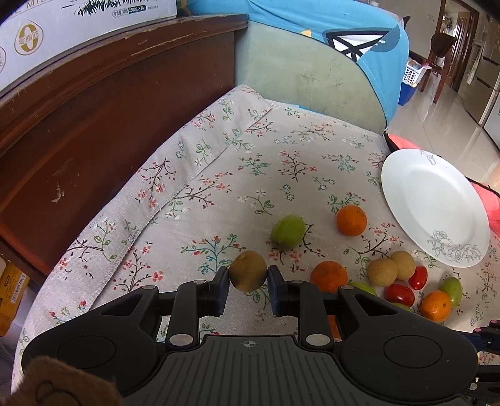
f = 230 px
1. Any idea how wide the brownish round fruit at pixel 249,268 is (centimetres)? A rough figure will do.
2 cm
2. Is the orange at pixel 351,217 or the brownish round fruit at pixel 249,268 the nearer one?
the brownish round fruit
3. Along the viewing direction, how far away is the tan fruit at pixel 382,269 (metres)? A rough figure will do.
0.18 m
